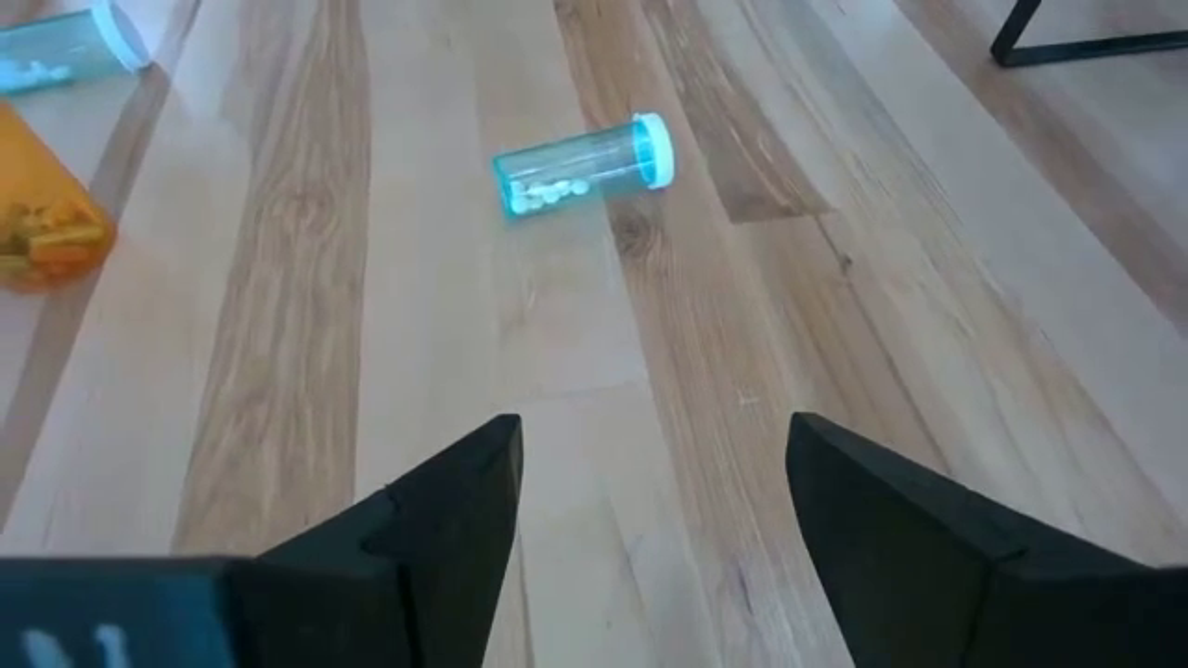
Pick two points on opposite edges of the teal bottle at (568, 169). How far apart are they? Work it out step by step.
True size ≈ 6.5 cm
Endpoints: (496, 188), (672, 144)
Size in the image = sqrt((672 - 496)^2 + (188 - 144)^2) = 181 px
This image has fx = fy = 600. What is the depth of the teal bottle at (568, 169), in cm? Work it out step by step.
Distance from the camera = focal length * true size / size in the image = 600 * 6.5 / 181 = 21.5 cm
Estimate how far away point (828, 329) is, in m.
0.196
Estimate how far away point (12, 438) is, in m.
0.171
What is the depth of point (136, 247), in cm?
21.2
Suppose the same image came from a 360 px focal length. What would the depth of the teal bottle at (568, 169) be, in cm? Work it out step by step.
Distance from the camera = focal length * true size / size in the image = 360 * 6.5 / 181 = 12.9 cm
